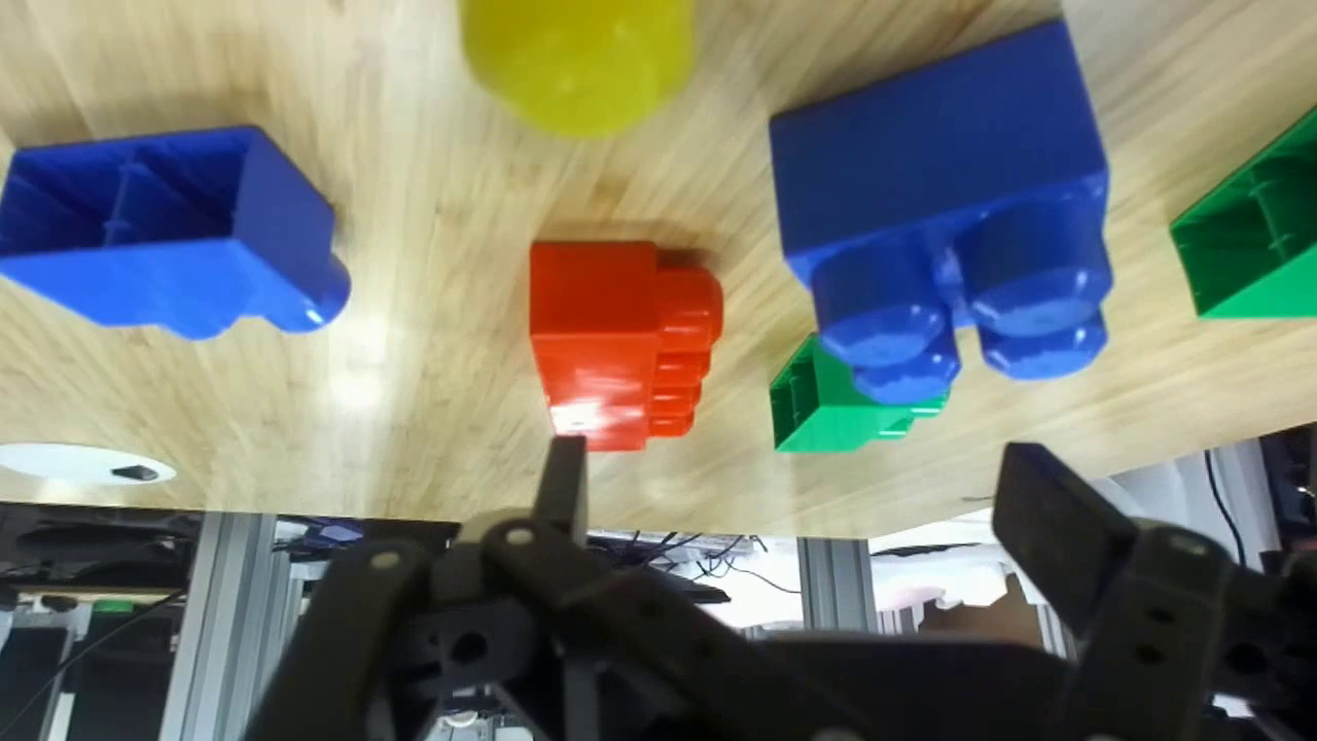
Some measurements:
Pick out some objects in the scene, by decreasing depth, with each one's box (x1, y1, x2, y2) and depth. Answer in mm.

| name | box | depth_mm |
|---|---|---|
| green toy block | [770, 334, 946, 453] | 287 |
| red toy block | [530, 242, 722, 451] | 218 |
| green toy block | [1171, 108, 1317, 319] | 203 |
| blue toy block | [0, 127, 350, 340] | 188 |
| blue toy block | [770, 21, 1112, 404] | 151 |

